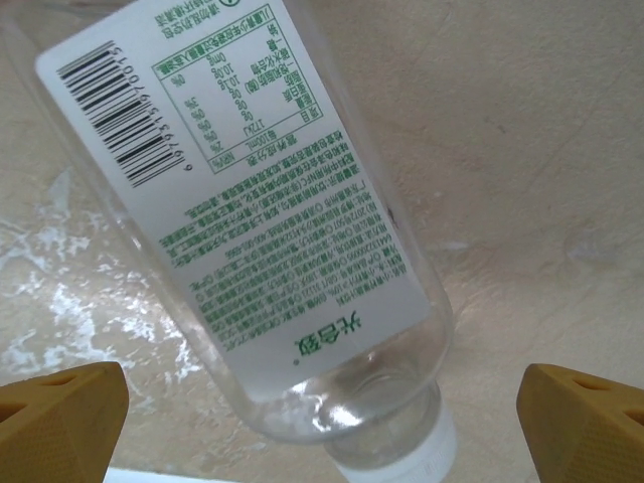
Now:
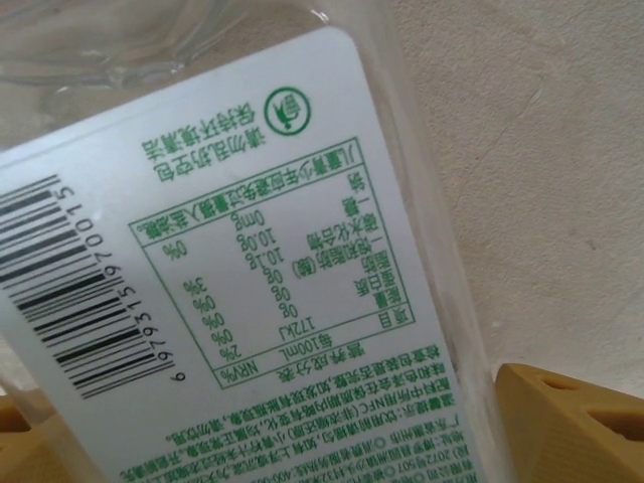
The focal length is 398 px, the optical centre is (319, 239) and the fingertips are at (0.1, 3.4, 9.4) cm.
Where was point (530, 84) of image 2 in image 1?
[442, 9]
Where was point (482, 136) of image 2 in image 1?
[413, 47]
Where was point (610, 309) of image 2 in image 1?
[523, 182]
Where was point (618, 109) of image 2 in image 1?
[507, 26]
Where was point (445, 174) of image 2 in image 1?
[389, 76]
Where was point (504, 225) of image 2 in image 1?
[435, 114]
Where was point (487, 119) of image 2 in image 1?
[415, 35]
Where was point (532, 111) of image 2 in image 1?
[446, 29]
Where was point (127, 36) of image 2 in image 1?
out of view
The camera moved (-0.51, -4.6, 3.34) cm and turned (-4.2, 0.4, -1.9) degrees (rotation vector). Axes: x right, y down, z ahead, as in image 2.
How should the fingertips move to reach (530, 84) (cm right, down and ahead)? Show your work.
In image 1: (442, 9)
Lens distortion: small
Corrected for the turn = (442, 9) rotated by (4.2, -0.4, 1.9) degrees = (453, -27)
Shift in y = -27 − 84 = -111 px
Pixels from centre = -27 − 239 = -266 px
Depth = (focal length × move down − pixels from centre × move ahead) ÷ shift = (398 × (-4.6) − (-266) × 3.34) ÷ (-111) = (-1830.8 − (-888.44)) ÷ (-111) = -942.36 ÷ (-111) = 8.5 cm
Right of the camera = (x − centre x) × depth ÷ focal length = (530 − 319) × 8.5 ÷ 398 = 4.5 cm
Down from the camera = (y − centre y) × depth ÷ focal length = (84 − 239) × 8.5 ÷ 398 = -3.3 cm
From the fingertips = (right, down, depth) − fingertips = (4.5, -3.3, 8.5) − (0.1, 3.4, 9.4) = (4.4, -6.7, -0.9) cm
Would closing now pinch that exact spot? no
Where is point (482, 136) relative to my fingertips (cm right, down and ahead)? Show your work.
In image 1: (413, 47)
Lens distortion: small
Corrected for the turn = (413, 47) rotated by (4.2, -0.4, 1.9) degrees = (421, 13)
Shift in y = 13 − 136 = -123 px
Pixels from centre = 13 − 239 = -226 px
Depth = (focal length × move down − pixels from centre × move ahead) ÷ shift = (398 × (-4.6) − (-226) × 3.34) ÷ (-123) = (-1830.8 − (-754.84)) ÷ (-123) = -1075.96 ÷ (-123) = 8.7 cm
Right of the camera = (x − centre x) × depth ÷ focal length = (482 − 319) × 8.7 ÷ 398 = 3.6 cm
Down from the camera = (y − centre y) × depth ÷ focal length = (136 − 239) × 8.7 ÷ 398 = -2.3 cm
From the fingertips = (right, down, depth) − fingertips = (3.6, -2.3, 8.7) − (0.1, 3.4, 9.4) = (3.5, -5.7, -0.7) cm
Would closing now pinch that exact spot? no
